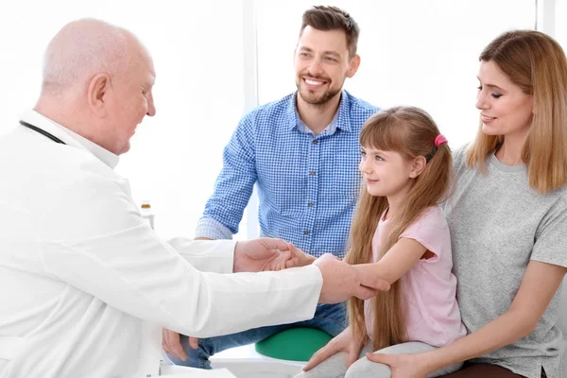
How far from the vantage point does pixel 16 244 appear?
1490mm

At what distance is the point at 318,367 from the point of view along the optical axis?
208 cm

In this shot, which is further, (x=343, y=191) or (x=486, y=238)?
(x=343, y=191)

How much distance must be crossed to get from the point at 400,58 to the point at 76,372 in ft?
8.63

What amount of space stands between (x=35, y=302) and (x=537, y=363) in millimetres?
1291

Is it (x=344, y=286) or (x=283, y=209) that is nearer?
(x=344, y=286)

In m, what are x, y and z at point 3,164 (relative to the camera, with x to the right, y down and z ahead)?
(-0.60, -0.05, 1.53)

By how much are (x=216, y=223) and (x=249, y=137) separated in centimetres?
39

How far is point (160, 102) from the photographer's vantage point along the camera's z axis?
3777 millimetres

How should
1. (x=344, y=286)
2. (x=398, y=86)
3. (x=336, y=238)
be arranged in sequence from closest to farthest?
(x=344, y=286) → (x=336, y=238) → (x=398, y=86)

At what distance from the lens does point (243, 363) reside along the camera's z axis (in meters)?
2.54

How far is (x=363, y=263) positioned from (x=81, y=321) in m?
0.89

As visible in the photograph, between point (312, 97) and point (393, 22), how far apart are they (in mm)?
1123

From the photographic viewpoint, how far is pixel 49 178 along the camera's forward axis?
1.49 m

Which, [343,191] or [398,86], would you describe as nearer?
[343,191]

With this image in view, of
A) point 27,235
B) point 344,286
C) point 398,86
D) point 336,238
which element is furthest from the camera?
point 398,86

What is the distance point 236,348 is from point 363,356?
0.77 metres

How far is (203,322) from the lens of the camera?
1577mm

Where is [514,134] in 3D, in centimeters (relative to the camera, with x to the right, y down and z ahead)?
(64, -15, 198)

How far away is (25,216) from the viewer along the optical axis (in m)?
1.49

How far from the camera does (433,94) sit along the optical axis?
12.2 feet

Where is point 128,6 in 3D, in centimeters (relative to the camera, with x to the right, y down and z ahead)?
(-79, -94, 369)

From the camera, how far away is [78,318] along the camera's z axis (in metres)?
1.55
